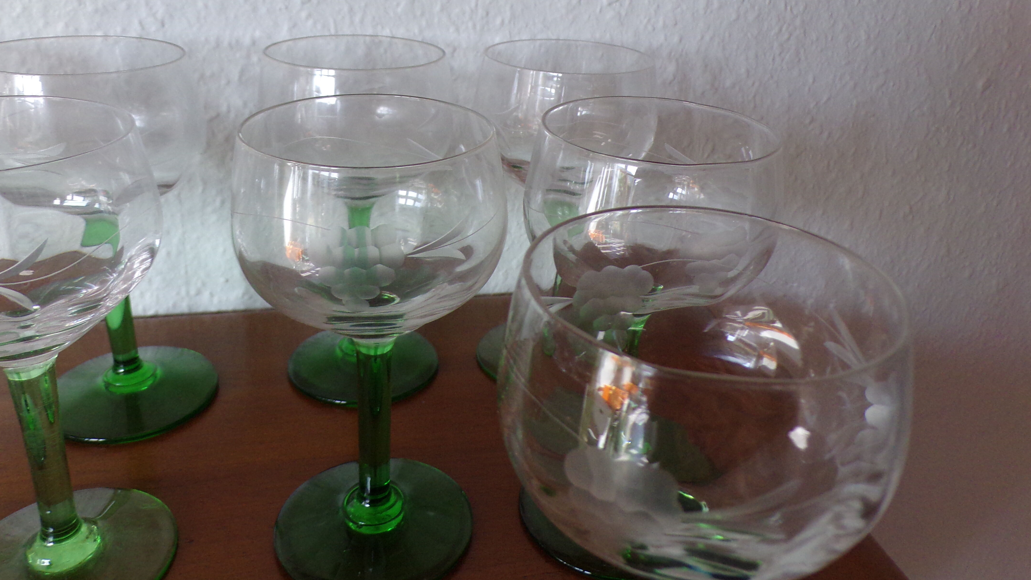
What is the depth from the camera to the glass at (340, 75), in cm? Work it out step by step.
Opposite edges: (350, 34), (350, 407)
Real span across the view ≈ 15.2 cm
Span in the image = 407 - 34 = 373 px
Focal length ≈ 860 px
Distance = focal length · real span / span in the image = 860 · 15.2 / 373 = 35.0 cm
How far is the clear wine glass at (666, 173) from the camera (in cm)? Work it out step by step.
Opposite edges: (678, 99), (561, 562)
Real span across the view ≈ 15.1 cm
Span in the image = √((678 - 561)² + (562 - 99)²) = 478 px
Distance = focal length · real span / span in the image = 860 · 15.1 / 478 = 27.2 cm
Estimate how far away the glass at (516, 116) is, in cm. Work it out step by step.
Opposite edges: (649, 58), (479, 364)
Real span across the view ≈ 14.8 cm
Span in the image = √((649 - 479)² + (364 - 58)²) = 350 px
Distance = focal length · real span / span in the image = 860 · 14.8 / 350 = 36.4 cm
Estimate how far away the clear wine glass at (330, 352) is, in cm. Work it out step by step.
Opposite edges: (351, 35), (351, 407)
Real span across the view ≈ 15.2 cm
Span in the image = 407 - 35 = 372 px
Distance = focal length · real span / span in the image = 860 · 15.2 / 372 = 35.1 cm
